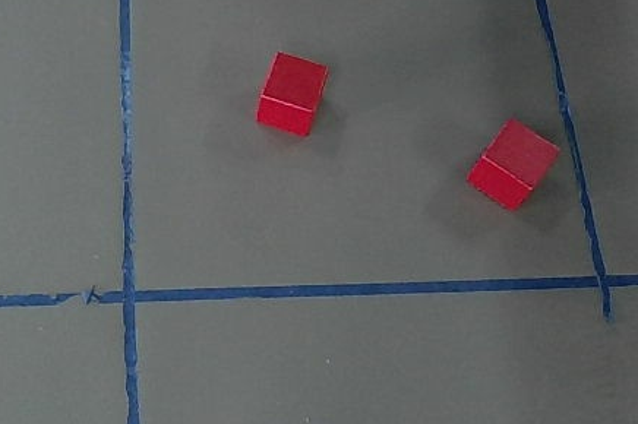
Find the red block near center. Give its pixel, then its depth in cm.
(291, 95), 86.3 cm
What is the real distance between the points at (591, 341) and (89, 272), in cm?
42.2
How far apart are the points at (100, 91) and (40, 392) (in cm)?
27.4
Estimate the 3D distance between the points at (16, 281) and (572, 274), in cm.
46.9
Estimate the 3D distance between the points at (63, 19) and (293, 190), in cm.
26.9
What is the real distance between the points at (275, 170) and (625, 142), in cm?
32.3
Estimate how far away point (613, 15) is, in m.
0.973
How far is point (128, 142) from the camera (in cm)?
89.3
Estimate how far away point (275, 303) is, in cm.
84.0
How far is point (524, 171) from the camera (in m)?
0.841
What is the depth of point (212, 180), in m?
0.885
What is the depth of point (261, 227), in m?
0.870
